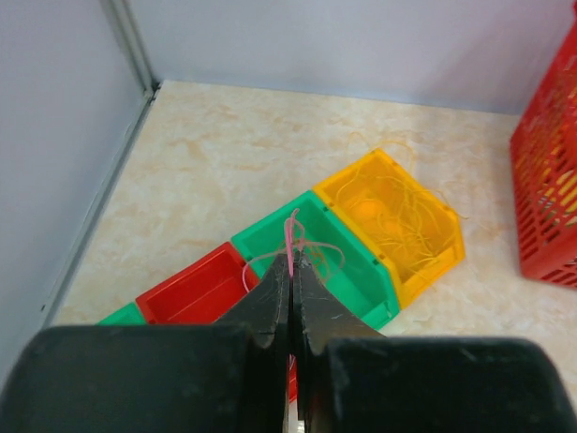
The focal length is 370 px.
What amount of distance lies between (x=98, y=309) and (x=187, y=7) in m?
0.475

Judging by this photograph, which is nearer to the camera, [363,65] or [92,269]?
[92,269]

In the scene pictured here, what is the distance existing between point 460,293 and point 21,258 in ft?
1.872

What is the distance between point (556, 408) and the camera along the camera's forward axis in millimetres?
29

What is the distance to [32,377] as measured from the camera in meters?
0.032

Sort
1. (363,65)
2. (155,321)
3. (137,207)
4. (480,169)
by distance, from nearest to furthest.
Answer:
(155,321), (137,207), (480,169), (363,65)

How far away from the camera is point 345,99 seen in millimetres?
665

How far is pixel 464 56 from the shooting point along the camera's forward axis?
589mm

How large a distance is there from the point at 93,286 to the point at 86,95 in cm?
29.1

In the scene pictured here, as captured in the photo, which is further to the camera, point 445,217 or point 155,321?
point 445,217

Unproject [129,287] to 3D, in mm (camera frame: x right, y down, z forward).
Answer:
(-208, 93, 480)

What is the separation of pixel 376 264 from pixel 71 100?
0.480 m

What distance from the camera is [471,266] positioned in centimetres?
49.7

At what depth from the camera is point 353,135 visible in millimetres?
620

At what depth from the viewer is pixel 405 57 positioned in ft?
1.981

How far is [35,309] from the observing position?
1.625ft

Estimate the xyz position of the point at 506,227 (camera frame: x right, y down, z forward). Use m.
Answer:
(0.319, 0.016, 0.530)

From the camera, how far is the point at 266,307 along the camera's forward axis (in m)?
0.089

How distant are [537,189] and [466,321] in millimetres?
197

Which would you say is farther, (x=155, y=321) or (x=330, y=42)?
(x=330, y=42)

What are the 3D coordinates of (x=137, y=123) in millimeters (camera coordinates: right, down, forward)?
(-274, -169, 661)

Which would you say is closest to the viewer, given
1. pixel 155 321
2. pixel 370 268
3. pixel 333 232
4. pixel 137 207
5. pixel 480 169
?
pixel 155 321

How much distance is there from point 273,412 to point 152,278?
18.12 inches
